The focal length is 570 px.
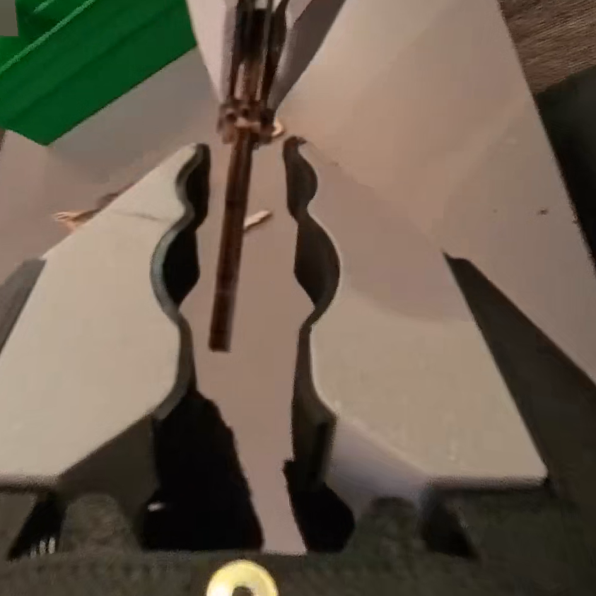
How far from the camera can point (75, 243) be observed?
0.094 m

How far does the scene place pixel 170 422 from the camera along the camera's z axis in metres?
0.072

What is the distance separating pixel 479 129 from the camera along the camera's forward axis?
332mm

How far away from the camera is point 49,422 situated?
0.227ft

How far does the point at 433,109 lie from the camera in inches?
13.89

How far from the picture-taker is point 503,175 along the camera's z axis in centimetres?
31.6

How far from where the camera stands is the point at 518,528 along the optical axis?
6.5 centimetres

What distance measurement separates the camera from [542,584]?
6.1 cm
